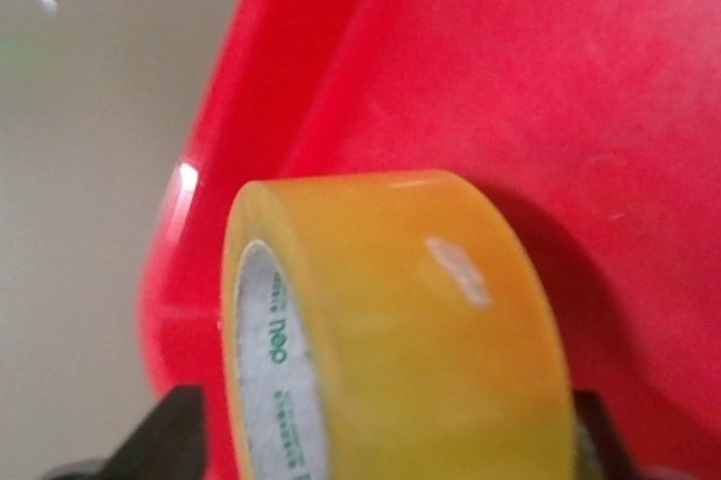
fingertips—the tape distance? Distance from the fingertips to the tape: 0.049 m.
